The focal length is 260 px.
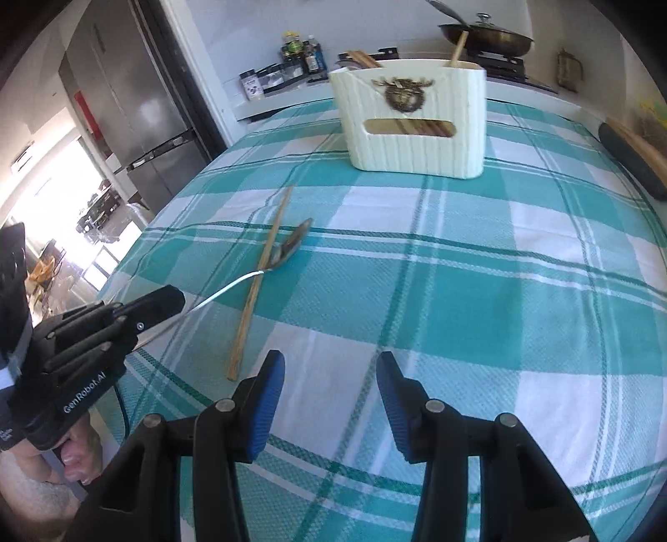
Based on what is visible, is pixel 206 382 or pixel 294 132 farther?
pixel 294 132

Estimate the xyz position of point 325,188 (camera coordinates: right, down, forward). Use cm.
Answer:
(-0.4, -11.4, 27.6)

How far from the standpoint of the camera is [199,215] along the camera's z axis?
0.326m

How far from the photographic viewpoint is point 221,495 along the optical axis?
41 mm

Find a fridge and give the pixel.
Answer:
(137, 104)

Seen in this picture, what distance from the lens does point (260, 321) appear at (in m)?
0.189

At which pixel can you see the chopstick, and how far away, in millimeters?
(258, 283), 213 millimeters

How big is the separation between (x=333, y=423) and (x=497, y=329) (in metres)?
0.116

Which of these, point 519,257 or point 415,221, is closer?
point 519,257

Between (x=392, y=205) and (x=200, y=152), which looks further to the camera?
(x=200, y=152)

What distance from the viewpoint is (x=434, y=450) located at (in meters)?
0.057

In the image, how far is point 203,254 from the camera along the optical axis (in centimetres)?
26.3

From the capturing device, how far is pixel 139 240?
36.2 centimetres

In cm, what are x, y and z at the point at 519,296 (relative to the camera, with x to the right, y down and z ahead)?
(13.4, 0.5, 14.4)

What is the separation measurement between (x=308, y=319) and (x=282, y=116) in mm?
623

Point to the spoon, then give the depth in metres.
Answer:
[292, 245], 0.220 metres

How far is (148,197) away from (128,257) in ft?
4.149

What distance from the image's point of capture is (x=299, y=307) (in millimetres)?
188

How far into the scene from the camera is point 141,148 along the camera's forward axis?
2.794 ft

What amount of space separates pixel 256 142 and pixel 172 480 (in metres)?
0.567
